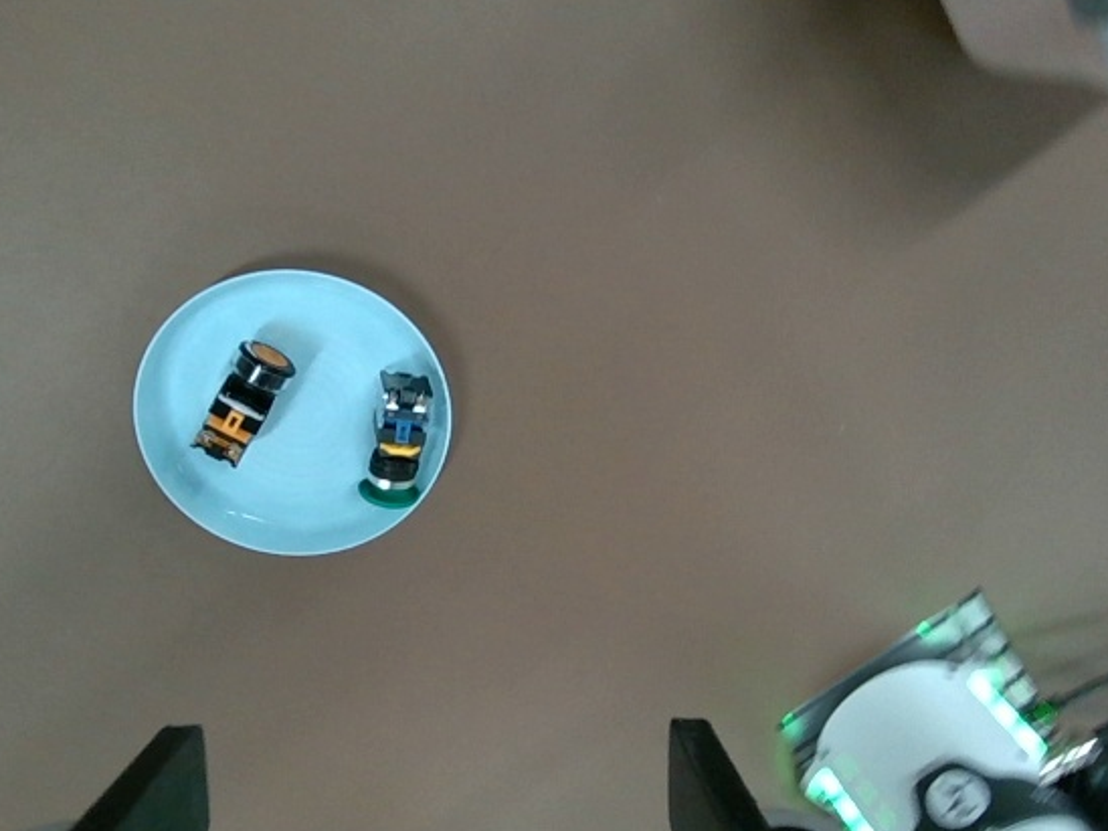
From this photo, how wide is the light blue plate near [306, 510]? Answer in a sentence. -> The real width of the light blue plate near [306, 510] is roughly 18 centimetres.
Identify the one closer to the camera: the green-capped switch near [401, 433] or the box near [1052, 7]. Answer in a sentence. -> Of the green-capped switch near [401, 433] and the box near [1052, 7], the one in front from the camera's view is the box.
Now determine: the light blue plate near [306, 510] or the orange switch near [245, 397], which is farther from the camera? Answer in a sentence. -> Of the light blue plate near [306, 510] and the orange switch near [245, 397], the more remote from the camera is the light blue plate.
